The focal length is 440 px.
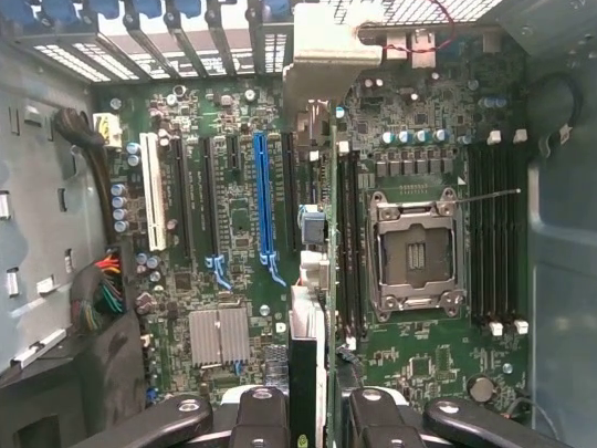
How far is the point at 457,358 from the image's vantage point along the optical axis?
354 millimetres

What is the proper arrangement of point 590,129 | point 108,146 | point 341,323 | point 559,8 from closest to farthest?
point 559,8 < point 590,129 < point 108,146 < point 341,323

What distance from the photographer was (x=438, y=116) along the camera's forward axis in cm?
33.5

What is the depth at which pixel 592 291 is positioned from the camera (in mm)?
283

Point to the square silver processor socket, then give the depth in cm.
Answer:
(412, 248), 34.1 cm

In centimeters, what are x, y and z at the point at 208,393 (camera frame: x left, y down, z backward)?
(7.2, 13.5, -34.3)

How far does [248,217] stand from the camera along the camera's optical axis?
33.3 centimetres

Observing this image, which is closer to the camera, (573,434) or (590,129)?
(590,129)

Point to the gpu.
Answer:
(307, 365)

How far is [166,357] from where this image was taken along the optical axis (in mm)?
337

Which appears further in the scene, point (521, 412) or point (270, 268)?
point (521, 412)

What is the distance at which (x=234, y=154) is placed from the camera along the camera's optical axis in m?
0.325

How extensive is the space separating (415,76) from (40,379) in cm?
30.9

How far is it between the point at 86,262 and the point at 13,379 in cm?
10.9

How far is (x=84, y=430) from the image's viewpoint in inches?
8.86

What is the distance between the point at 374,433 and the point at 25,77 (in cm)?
25.1

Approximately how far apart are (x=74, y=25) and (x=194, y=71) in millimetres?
101

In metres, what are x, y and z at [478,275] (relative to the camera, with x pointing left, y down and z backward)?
(-0.142, 0.041, -0.347)

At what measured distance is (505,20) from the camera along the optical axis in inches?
10.83
